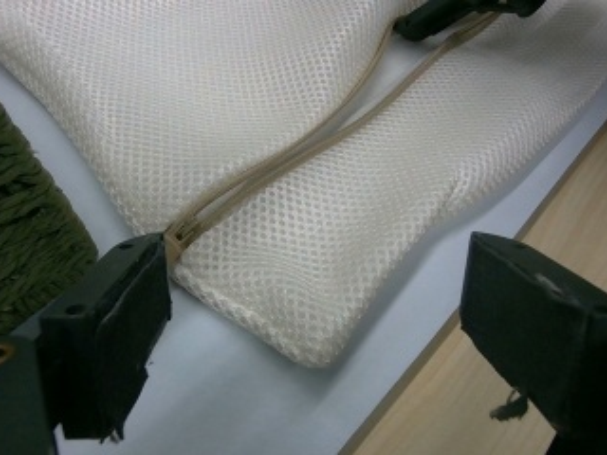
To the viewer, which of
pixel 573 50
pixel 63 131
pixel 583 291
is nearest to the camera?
pixel 583 291

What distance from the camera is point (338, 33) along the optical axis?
23.9 centimetres

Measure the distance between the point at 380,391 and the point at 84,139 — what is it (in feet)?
0.527

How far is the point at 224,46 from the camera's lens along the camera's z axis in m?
0.225

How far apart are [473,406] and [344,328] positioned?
0.060 meters

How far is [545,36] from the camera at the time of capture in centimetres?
27.4

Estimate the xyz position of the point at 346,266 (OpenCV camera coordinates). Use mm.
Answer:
(16, 15, 163)

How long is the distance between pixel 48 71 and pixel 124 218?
0.090m

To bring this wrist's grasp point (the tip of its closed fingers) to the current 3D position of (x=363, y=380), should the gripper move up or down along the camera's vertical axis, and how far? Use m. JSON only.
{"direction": "down", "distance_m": 0.049}

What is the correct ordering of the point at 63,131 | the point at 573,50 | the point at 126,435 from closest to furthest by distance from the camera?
the point at 126,435 < the point at 63,131 < the point at 573,50

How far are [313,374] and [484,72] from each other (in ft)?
0.650

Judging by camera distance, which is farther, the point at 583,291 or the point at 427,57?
the point at 427,57

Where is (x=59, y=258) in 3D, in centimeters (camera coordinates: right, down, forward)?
(-8.4, 1.1, 13.8)

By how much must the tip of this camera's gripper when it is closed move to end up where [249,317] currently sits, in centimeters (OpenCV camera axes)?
(-2.4, 2.6, 3.8)

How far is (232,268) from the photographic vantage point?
15.7cm

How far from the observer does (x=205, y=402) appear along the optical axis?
140mm

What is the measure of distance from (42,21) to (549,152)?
0.921 ft

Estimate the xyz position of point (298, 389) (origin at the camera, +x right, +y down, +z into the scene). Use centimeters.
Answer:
(-0.2, 5.8, 14.8)

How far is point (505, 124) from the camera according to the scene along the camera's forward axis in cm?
22.2

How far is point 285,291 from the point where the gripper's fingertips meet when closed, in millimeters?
41

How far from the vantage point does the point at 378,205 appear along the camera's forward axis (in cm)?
18.2

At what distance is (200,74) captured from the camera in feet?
0.691

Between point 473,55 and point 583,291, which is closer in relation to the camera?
point 583,291

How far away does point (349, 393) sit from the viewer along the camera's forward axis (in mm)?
150

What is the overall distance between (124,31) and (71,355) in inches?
8.28

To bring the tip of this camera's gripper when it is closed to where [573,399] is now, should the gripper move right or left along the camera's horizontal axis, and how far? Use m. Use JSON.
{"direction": "right", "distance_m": 0.039}

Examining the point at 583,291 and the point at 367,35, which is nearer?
the point at 583,291
